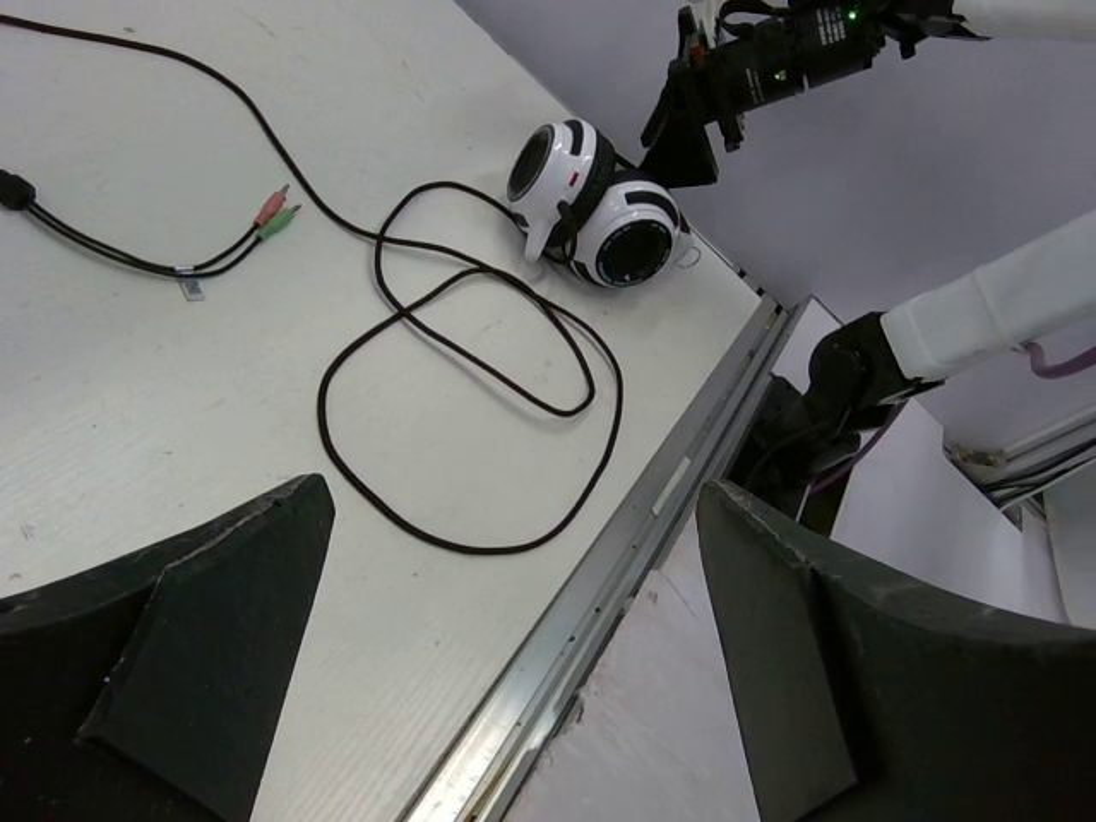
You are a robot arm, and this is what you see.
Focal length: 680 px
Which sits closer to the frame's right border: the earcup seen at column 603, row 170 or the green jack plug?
the earcup
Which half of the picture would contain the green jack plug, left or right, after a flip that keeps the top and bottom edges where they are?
right
